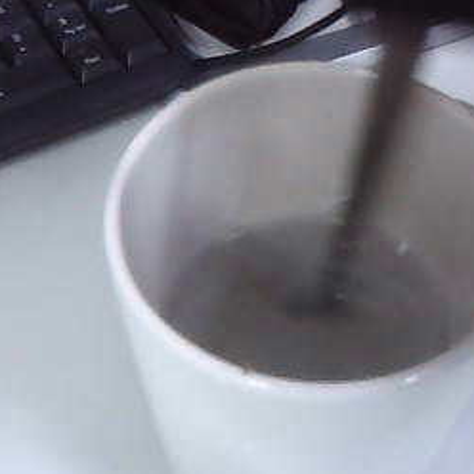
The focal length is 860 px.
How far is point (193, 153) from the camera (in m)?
0.19
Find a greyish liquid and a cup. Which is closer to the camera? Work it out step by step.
Greyish liquid: at (239, 302), depth ≈ 23.2 cm
Cup: at (295, 469), depth ≈ 17.5 cm
Compare the depths: 17.5 < 23.2
Closer to the camera: cup
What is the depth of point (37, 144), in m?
0.33
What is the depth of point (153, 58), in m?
0.34
